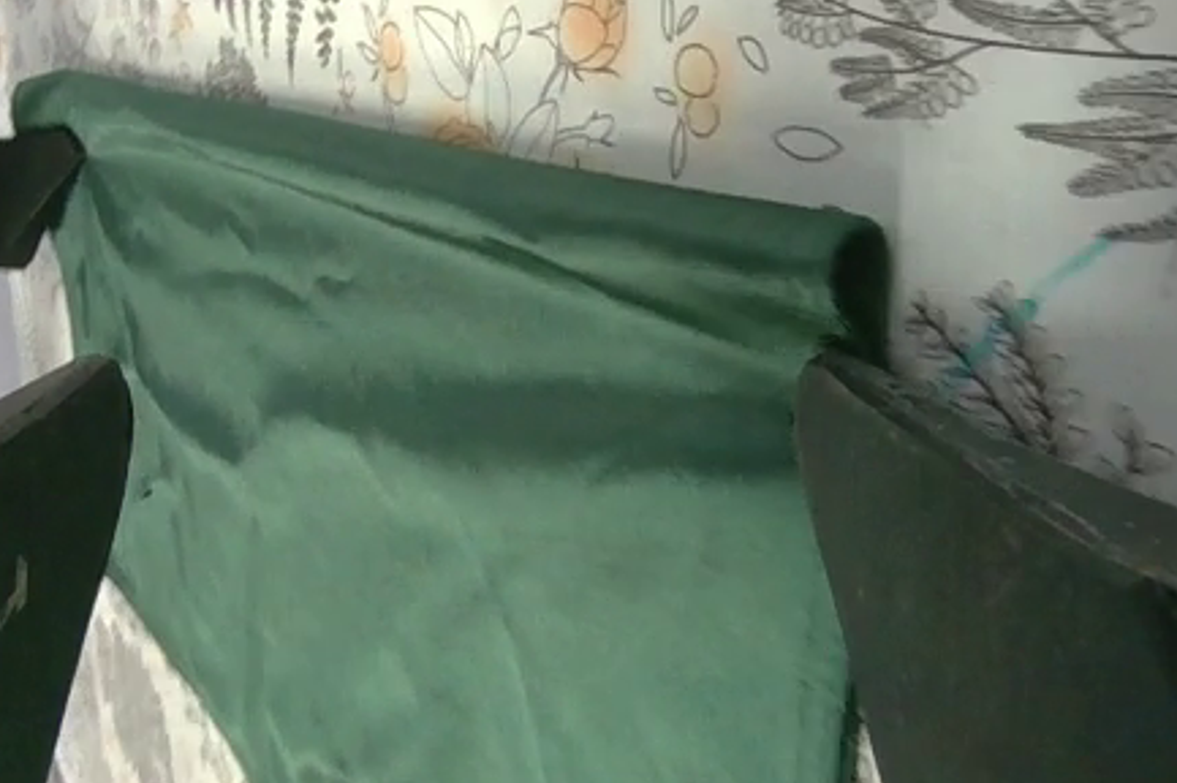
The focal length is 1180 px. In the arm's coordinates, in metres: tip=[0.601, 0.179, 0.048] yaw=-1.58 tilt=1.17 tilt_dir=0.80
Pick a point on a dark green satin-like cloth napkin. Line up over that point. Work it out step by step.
Dark green satin-like cloth napkin: pixel (471, 577)
Where the gripper would land: (693, 328)
Gap right in the image: about -0.067 m
Gap up in the image: about -0.069 m
Image right, in the arm's axes = (cos(yaw), sin(yaw)) = (cos(-1.58), sin(-1.58)) = (-0.009, -1.000)
Image up, in the arm's axes = (-sin(yaw), cos(yaw)) = (1.000, -0.009)
Move = gap right * image right + gap up * image up = -0.067 * (-0.009, -1.000) + (-0.069) * (1.000, -0.009) = (-0.068, 0.068) m
Goal = tip + move = (0.601, 0.179) + (-0.068, 0.068) = (0.533, 0.247) m
Length of the move = sqrt((-0.068)^2 + 0.068^2) = 0.096 m
Lined up to begin with (within 0.02 m)? 0.096 >= 0.02, so no
